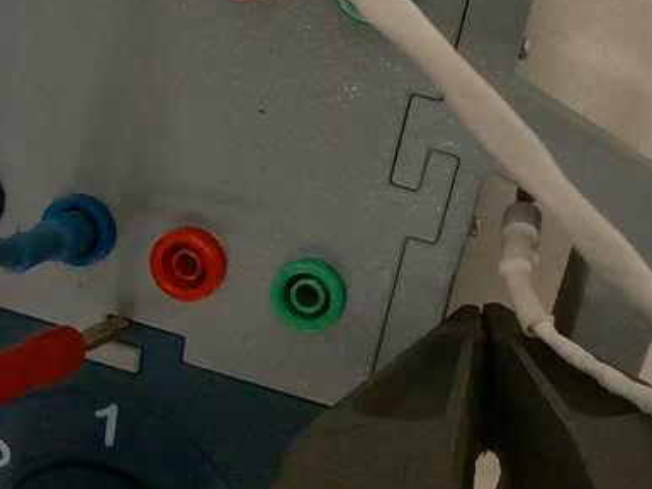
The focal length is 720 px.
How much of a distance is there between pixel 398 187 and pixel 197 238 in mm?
38

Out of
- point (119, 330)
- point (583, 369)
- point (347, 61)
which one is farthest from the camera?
point (119, 330)

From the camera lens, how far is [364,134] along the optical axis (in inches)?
4.95

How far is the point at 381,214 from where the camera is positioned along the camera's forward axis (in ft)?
0.422

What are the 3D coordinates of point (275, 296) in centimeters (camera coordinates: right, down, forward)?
(-0.8, 0.9, 13.6)

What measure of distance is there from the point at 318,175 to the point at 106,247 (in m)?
0.043

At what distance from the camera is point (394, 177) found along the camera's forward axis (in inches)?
4.97

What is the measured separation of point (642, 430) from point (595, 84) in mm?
78

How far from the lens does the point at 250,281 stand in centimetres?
13.9

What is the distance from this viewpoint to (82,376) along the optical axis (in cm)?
15.6

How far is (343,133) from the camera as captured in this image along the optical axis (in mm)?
127

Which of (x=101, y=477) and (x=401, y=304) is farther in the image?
(x=101, y=477)

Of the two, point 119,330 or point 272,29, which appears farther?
point 119,330

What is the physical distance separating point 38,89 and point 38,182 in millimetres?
18

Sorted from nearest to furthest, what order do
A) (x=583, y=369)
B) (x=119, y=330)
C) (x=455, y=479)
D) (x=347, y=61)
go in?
1. (x=455, y=479)
2. (x=583, y=369)
3. (x=347, y=61)
4. (x=119, y=330)

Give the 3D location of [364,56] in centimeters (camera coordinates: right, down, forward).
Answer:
(0.7, -3.2, 12.2)

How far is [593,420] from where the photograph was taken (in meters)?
0.084

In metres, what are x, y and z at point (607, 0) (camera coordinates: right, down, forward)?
(0.054, -0.047, 0.130)

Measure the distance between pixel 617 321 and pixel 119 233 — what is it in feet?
0.306

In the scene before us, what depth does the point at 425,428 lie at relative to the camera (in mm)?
86

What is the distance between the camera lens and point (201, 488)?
0.155m

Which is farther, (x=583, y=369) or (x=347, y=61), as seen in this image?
(x=347, y=61)
